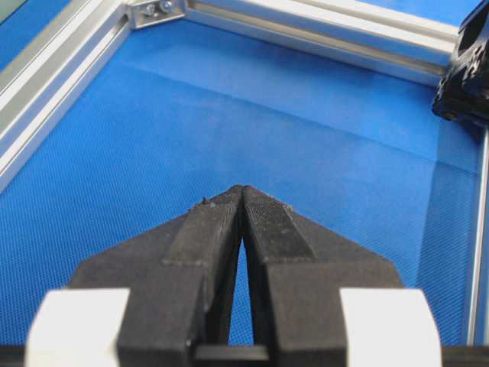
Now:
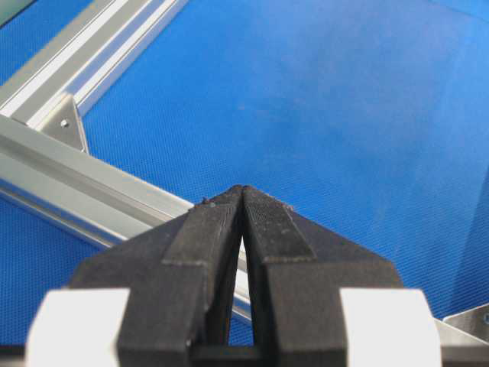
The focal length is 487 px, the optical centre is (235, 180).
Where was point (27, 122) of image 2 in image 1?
out of view
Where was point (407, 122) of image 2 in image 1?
hidden
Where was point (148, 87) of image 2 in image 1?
out of view
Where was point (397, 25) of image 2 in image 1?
[294, 166]
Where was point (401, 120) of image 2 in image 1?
hidden
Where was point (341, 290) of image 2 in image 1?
on the gripper
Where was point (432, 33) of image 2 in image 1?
[337, 173]
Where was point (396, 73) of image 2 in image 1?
hidden
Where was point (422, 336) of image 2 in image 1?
on the gripper
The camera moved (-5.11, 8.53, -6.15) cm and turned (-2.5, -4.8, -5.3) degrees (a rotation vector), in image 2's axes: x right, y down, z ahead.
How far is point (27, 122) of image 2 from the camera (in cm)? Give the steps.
Same point in image 1: out of view, so can't triangulate
Depth ≈ 24.0 cm
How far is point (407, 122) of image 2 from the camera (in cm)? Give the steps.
Same point in image 1: hidden, so can't triangulate
Depth ≈ 26.9 cm
